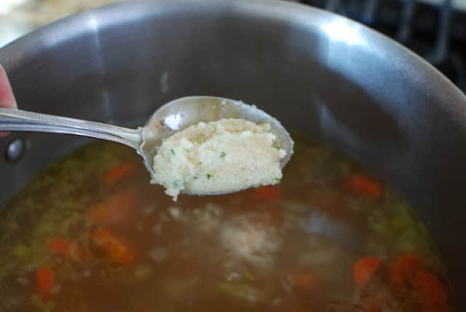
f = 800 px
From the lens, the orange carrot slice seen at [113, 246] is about 389 millimetres away.
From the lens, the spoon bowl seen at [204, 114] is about 386 millimetres away.
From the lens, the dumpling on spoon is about 354 millimetres away.
